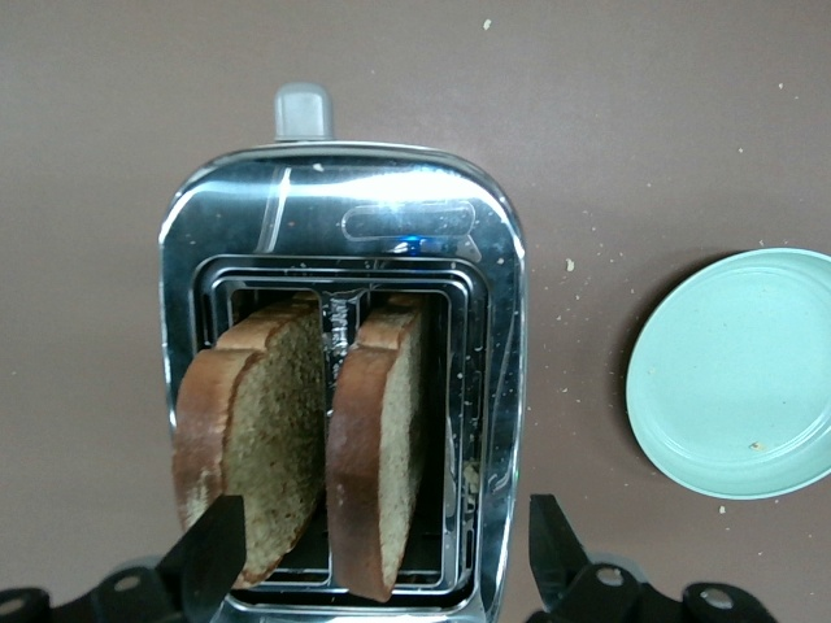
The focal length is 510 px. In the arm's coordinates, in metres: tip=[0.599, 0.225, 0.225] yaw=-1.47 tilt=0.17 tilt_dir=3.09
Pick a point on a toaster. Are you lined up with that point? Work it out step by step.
Toaster: at (351, 223)
Going straight down, the gripper lands at: (390, 491)
Offset right in the picture ≈ -0.015 m
Offset up in the picture ≈ 0.088 m
Picture right, in the arm's axes = (cos(yaw), sin(yaw)) = (cos(-1.47), sin(-1.47)) = (0.101, -0.995)
Picture up, in the arm's axes = (-sin(yaw), cos(yaw)) = (0.995, 0.101)
Move = offset right × picture right + offset up × picture up = -0.015 × (0.101, -0.995) + 0.088 × (0.995, 0.101) = (0.086, 0.024) m
Target = tip + move = (0.599, 0.225) + (0.086, 0.024) = (0.685, 0.249) m
Distance to move = √(0.086² + 0.024²) = 0.089 m
Lined up (within 0.02 m)? 0.089 ≥ 0.02, so no
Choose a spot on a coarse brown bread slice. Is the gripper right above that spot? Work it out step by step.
Coarse brown bread slice: at (249, 405)
Going straight down, the gripper lands at: (390, 491)
Offset right in the picture ≈ -0.051 m
Offset up in the picture ≈ 0.025 m
Picture right, in the arm's axes = (cos(yaw), sin(yaw)) = (cos(-1.47), sin(-1.47)) = (0.101, -0.995)
Picture up, in the arm's axes = (-sin(yaw), cos(yaw)) = (0.995, 0.101)
Move = offset right × picture right + offset up × picture up = -0.051 × (0.101, -0.995) + 0.025 × (0.995, 0.101) = (0.020, 0.053) m
Target = tip + move = (0.599, 0.225) + (0.020, 0.053) = (0.619, 0.278) m
Distance to move = √(0.020² + 0.053²) = 0.057 m
Lined up (within 0.02 m)? 0.057 ≥ 0.02, so no
